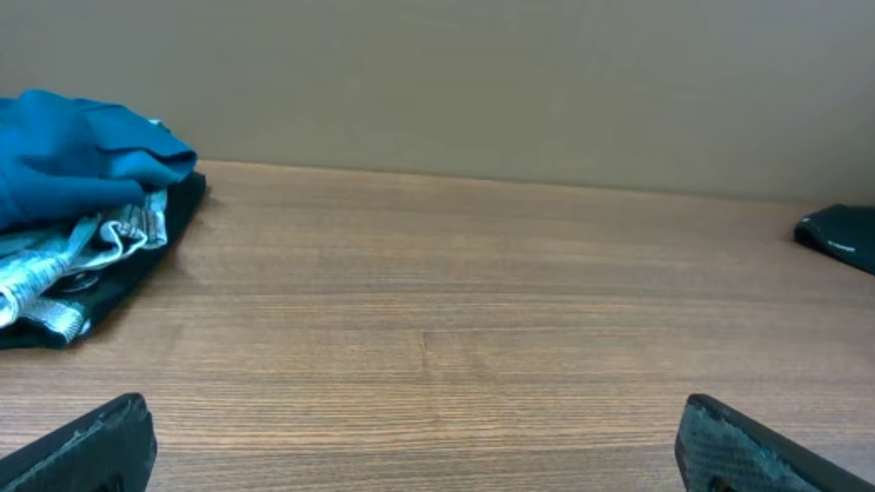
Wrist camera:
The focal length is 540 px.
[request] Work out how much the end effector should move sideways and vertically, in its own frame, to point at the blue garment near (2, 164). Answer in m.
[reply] It's 0.254 meters to the left and 0.036 meters down.
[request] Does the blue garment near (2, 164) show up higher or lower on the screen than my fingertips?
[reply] The blue garment near (2, 164) is higher in the picture.
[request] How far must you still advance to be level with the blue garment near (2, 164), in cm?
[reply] Approximately 24.0 centimeters.
